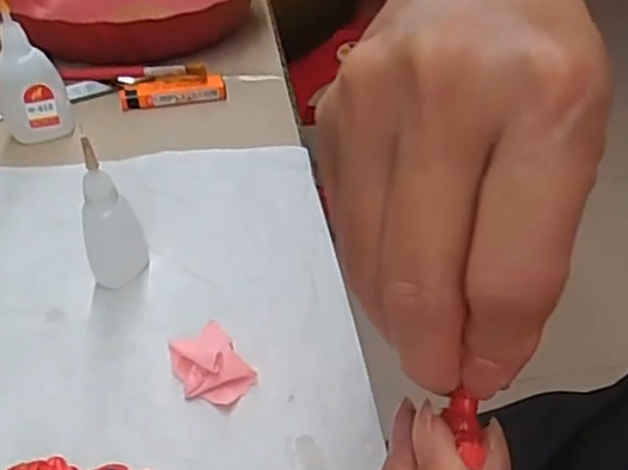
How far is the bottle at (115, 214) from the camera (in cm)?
35.5
